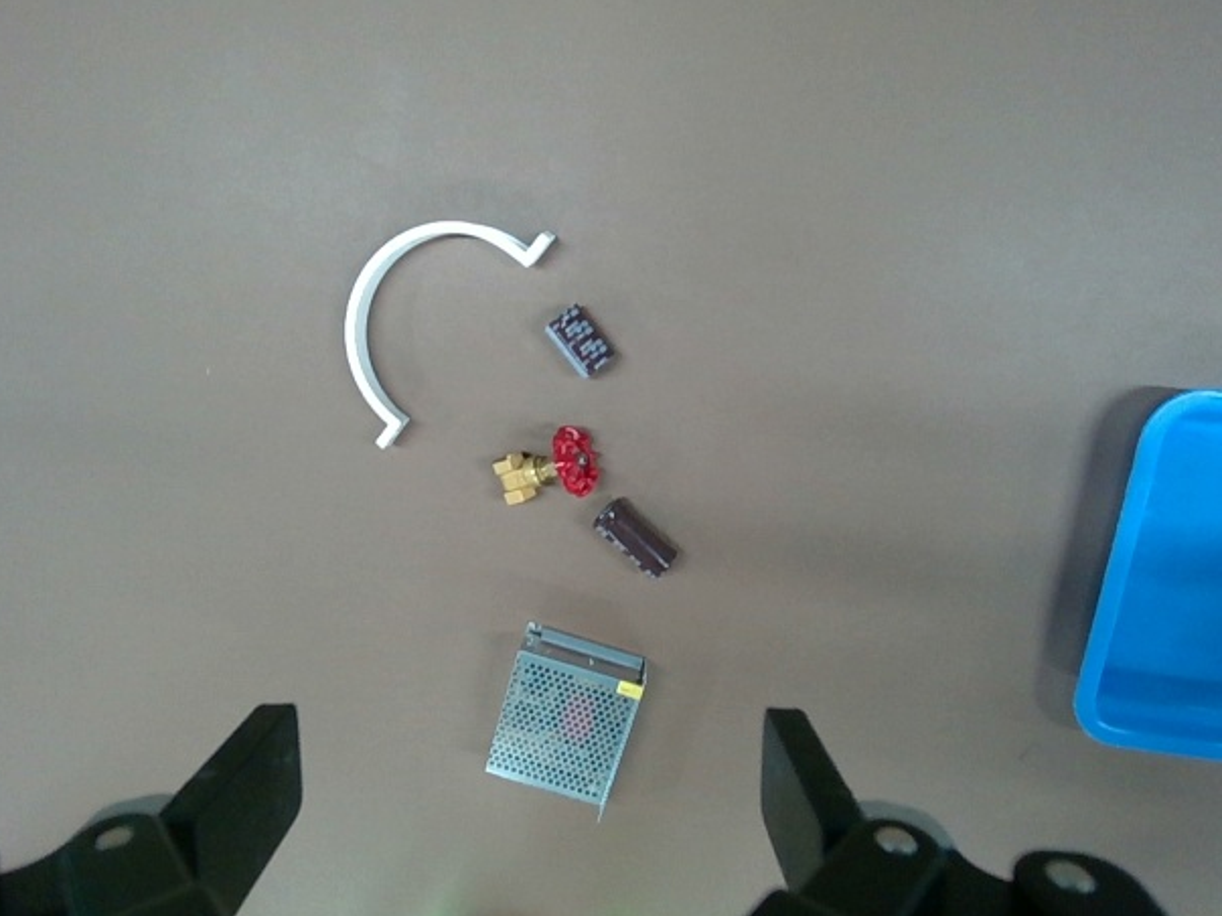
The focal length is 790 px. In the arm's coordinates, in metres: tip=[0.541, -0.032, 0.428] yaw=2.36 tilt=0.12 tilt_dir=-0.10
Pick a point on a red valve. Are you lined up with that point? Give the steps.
Red valve: pixel (570, 444)
Going straight down, the gripper lands at: (619, 443)
Offset right in the image ≈ -0.033 m
Offset up in the image ≈ 0.005 m
Image right, in the arm's axes = (cos(yaw), sin(yaw)) = (cos(2.36), sin(2.36)) = (-0.710, 0.704)
Image up, in the arm's axes = (-sin(yaw), cos(yaw)) = (-0.704, -0.710)
Move = offset right × image right + offset up × image up = -0.033 × (-0.710, 0.704) + 0.005 × (-0.704, -0.710) = (0.020, -0.027) m
New position = tip + move = (0.541, -0.032) + (0.020, -0.027) = (0.561, -0.059) m
Distance to move = √(0.020² + (-0.027)²) = 0.034 m
Lined up (within 0.02 m)? 0.034 ≥ 0.02, so no
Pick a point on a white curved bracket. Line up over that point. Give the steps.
White curved bracket: pixel (525, 254)
Going straight down, the gripper lands at: (619, 443)
Offset right in the image ≈ -0.062 m
Offset up in the image ≈ 0.138 m
Image right, in the arm's axes = (cos(yaw), sin(yaw)) = (cos(2.36), sin(2.36)) = (-0.710, 0.704)
Image up, in the arm's axes = (-sin(yaw), cos(yaw)) = (-0.704, -0.710)
Move = offset right × image right + offset up × image up = -0.062 × (-0.710, 0.704) + 0.138 × (-0.704, -0.710) = (-0.053, -0.142) m
New position = tip + move = (0.541, -0.032) + (-0.053, -0.142) = (0.488, -0.174) m
Distance to move = √((-0.053)² + (-0.142)²) = 0.152 m
Lined up already (within 0.02 m)? 0.152 ≥ 0.02, so no
